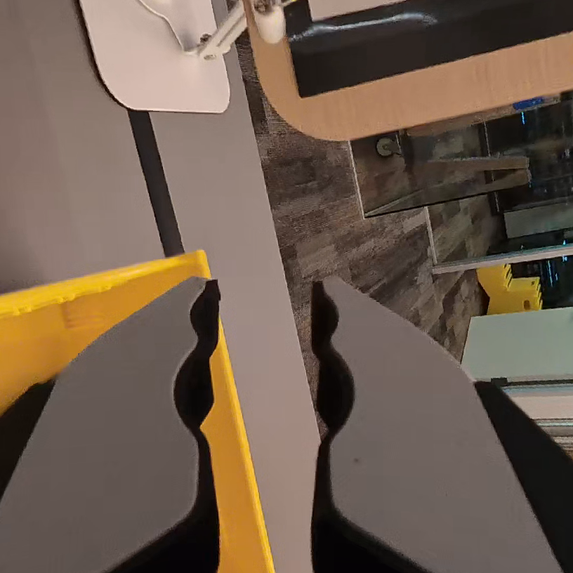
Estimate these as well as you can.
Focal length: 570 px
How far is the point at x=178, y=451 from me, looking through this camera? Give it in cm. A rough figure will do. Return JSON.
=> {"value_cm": 8}
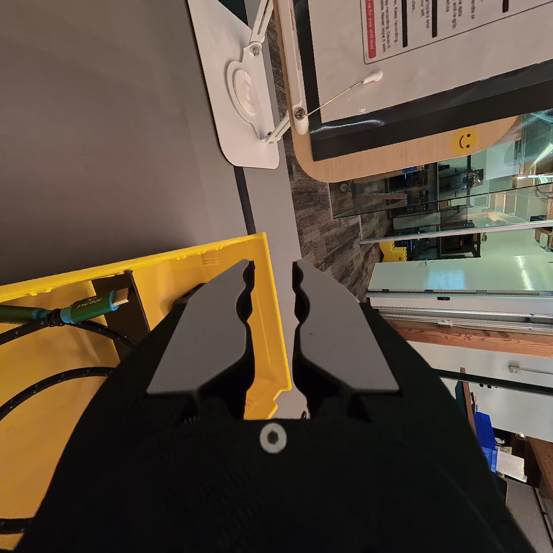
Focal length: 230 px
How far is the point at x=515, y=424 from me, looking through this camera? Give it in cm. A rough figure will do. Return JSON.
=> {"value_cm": 406}
